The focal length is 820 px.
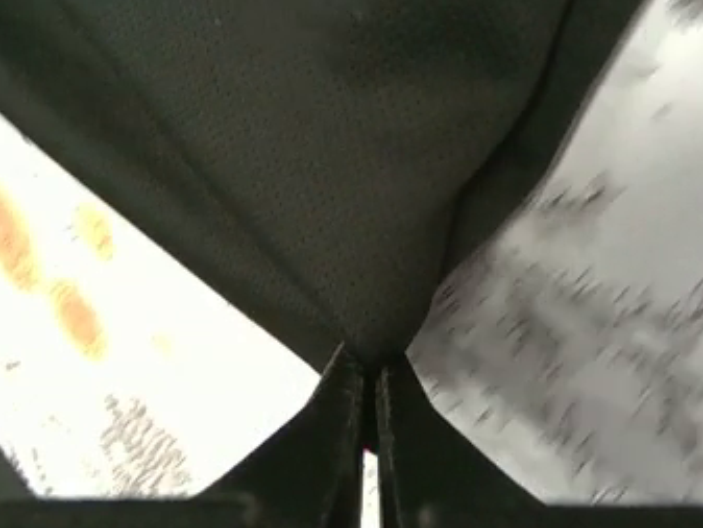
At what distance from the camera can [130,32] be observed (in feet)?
0.563

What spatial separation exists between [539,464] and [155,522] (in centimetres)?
12.7

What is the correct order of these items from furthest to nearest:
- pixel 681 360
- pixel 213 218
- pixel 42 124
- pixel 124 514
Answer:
1. pixel 42 124
2. pixel 213 218
3. pixel 681 360
4. pixel 124 514

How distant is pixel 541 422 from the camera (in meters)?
0.147

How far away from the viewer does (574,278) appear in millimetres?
131

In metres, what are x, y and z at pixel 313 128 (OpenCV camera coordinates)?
(-0.007, -0.025, 0.149)

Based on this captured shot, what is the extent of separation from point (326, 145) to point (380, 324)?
34mm

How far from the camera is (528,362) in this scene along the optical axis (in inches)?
5.65

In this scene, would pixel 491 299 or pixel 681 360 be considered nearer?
pixel 681 360

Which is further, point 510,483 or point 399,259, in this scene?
point 399,259

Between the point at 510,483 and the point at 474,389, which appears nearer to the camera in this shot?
the point at 510,483

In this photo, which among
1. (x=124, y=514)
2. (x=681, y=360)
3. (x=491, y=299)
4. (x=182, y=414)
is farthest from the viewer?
(x=182, y=414)

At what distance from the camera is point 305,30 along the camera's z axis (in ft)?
0.464

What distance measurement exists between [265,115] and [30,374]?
0.180 m

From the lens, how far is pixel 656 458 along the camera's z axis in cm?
13.3

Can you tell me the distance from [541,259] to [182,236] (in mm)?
85

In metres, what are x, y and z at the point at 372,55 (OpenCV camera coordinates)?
(0.004, -0.034, 0.135)

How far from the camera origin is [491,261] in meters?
0.142

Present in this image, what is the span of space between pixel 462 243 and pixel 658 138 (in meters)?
0.040

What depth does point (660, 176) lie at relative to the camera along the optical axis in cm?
11.6

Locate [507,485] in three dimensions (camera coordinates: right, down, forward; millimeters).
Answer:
(16, 23, 85)

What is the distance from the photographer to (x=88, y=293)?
242 millimetres

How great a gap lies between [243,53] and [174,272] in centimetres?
7.3
